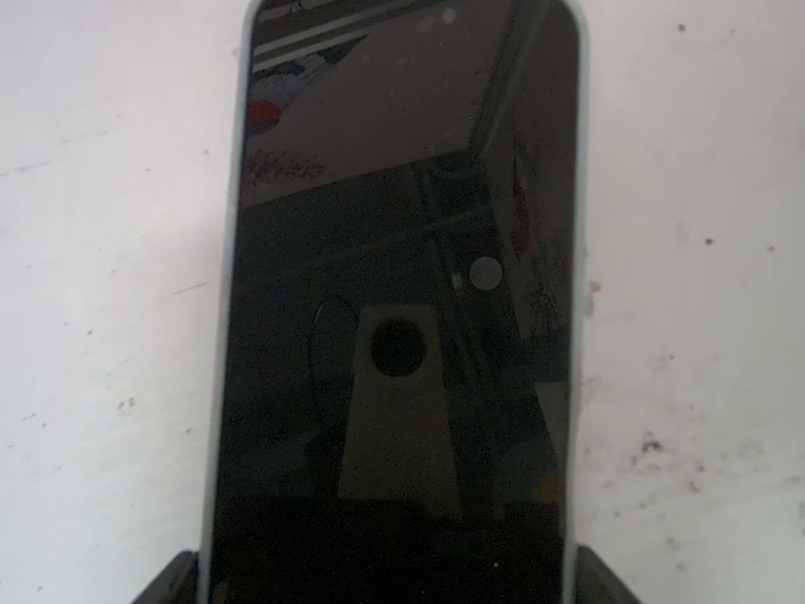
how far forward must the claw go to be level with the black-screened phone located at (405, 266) 3 centimetres
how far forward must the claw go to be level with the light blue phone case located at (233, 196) 4 centimetres
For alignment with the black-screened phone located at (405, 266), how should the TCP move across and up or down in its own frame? right 1 centimetre, then up 5 centimetres
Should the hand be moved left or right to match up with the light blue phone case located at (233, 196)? left
